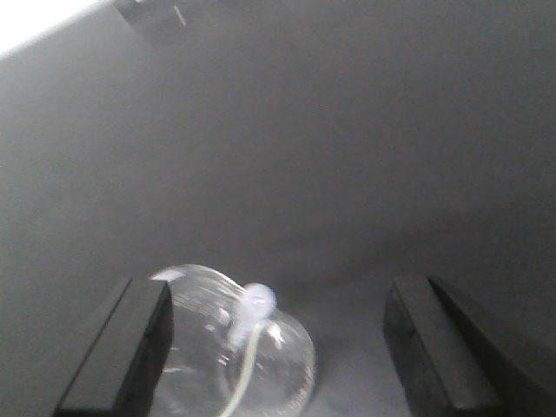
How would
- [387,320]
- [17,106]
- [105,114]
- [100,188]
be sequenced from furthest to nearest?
[17,106]
[105,114]
[100,188]
[387,320]

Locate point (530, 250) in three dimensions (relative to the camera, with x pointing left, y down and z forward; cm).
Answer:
(-13.1, 2.9, 22.3)

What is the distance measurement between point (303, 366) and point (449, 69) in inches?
8.40

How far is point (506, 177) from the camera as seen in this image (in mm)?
244

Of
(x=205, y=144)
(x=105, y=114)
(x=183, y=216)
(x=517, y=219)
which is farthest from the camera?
(x=105, y=114)

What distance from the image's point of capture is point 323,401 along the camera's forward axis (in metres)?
0.232

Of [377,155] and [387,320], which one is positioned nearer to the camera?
[387,320]

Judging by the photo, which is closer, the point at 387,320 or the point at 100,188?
the point at 387,320

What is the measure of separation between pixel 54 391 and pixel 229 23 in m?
0.398

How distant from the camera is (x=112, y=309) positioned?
9.4cm

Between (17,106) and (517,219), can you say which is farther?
(17,106)

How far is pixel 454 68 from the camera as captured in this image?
28.9cm

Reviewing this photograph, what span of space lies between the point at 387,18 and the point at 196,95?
17.3 centimetres

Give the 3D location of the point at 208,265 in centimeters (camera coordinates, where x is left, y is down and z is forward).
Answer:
(4.8, 5.0, 30.3)

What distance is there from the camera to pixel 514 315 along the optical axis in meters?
0.214

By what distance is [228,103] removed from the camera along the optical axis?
1.199 feet

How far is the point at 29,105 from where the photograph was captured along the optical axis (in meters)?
0.506

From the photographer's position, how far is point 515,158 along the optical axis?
0.247 m

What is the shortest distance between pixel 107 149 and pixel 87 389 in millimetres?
368

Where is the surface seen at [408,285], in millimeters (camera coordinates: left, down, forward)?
(-32, 22, 104)

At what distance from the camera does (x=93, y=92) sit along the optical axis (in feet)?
1.516

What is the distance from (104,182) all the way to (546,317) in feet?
1.134

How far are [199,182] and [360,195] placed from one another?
132 millimetres
